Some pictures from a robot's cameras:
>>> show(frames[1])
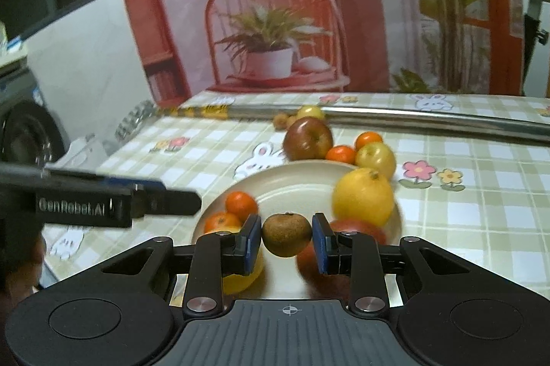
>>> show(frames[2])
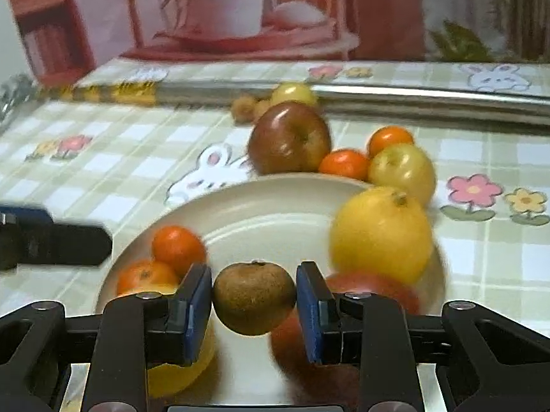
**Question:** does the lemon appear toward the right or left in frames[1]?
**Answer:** right

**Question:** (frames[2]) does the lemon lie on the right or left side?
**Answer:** right

